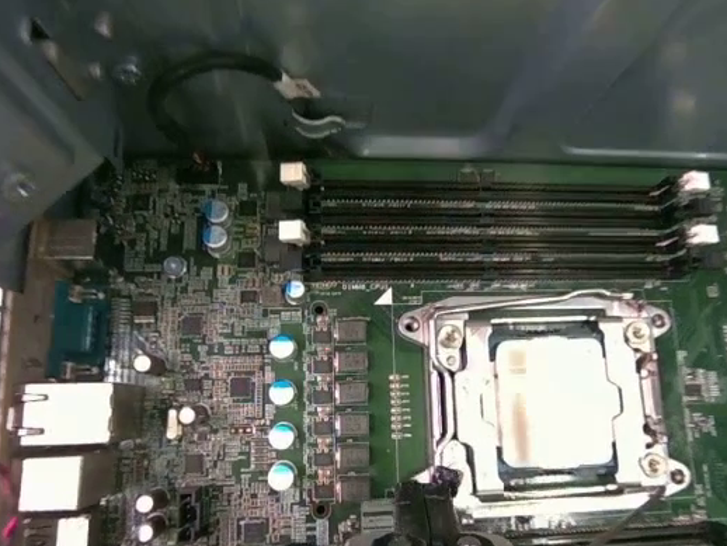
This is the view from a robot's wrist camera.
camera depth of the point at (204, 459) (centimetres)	18.3
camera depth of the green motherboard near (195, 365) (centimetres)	18.9
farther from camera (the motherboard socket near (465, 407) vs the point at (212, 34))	motherboard socket near (465, 407)
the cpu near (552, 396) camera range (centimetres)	18.7
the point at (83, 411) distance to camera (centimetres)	15.5
